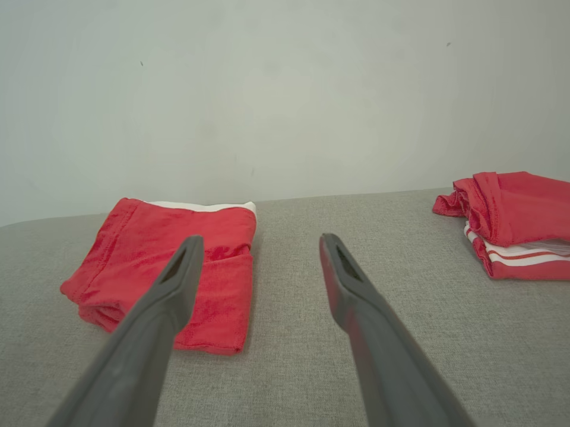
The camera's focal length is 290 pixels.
* **viewer distance to the garment at (145, 245):** 0.263 meters
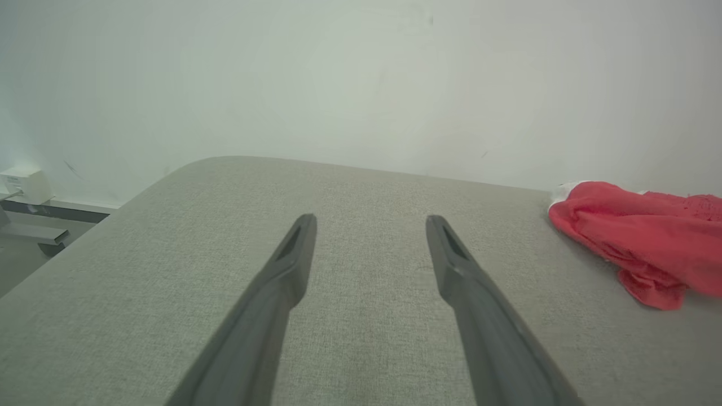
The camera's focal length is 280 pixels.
* **viewer distance to the garment at (643, 237):** 0.258 meters
